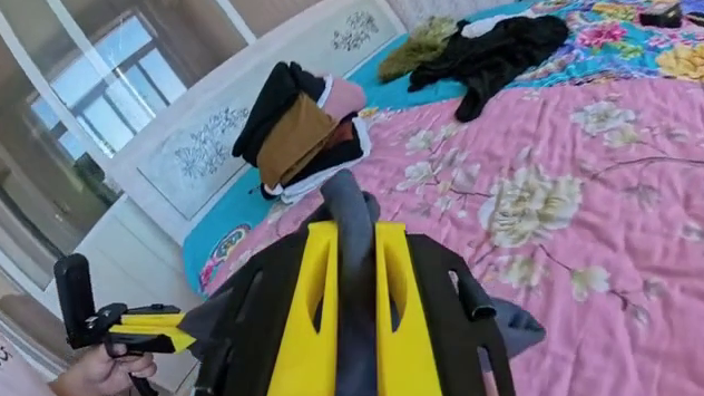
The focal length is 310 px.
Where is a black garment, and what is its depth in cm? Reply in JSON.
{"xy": [283, 84], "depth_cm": 73.7}
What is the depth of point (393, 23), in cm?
172.9
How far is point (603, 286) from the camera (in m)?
0.28
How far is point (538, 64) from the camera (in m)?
0.69
